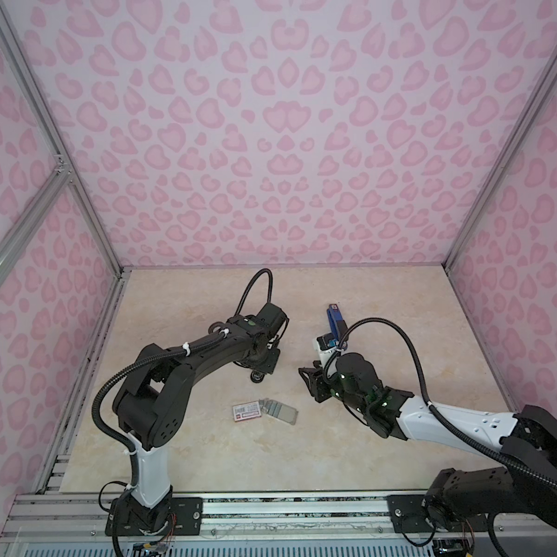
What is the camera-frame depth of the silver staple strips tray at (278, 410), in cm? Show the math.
Opposite edges: (258, 404), (298, 417)
True size ≈ 10.7 cm
Size in pixels = √((298 − 258)² + (417 − 404)²) = 42 px
Focal length ≈ 350 px
Distance from the camera = focal length × true size / size in pixels = 350 × 10.7 / 42 = 89.2 cm
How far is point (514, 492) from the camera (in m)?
0.488
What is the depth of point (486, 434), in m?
0.481
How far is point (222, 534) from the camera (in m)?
0.731
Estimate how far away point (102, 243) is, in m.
1.145
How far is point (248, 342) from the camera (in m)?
0.655
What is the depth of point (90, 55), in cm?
77.1
